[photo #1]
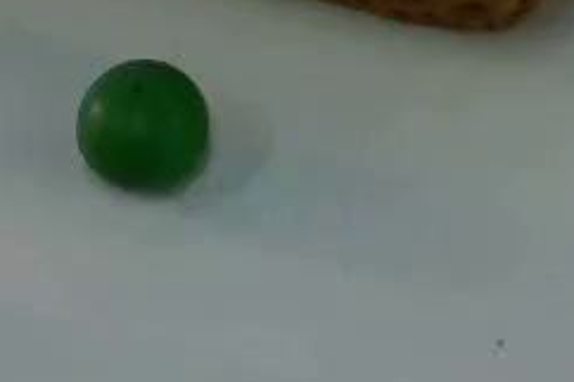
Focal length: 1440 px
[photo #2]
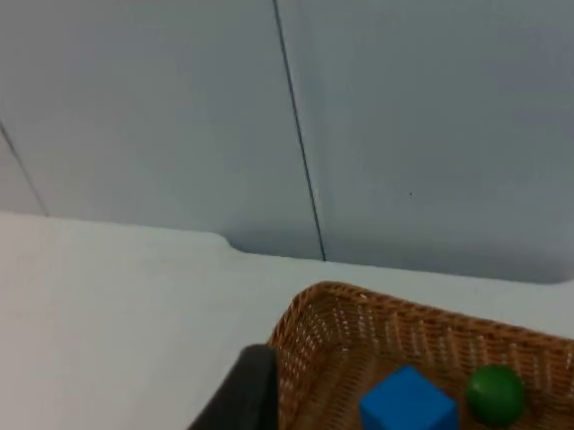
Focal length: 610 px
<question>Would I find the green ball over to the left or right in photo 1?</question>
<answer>left</answer>
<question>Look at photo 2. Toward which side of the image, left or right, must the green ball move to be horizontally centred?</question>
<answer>left</answer>
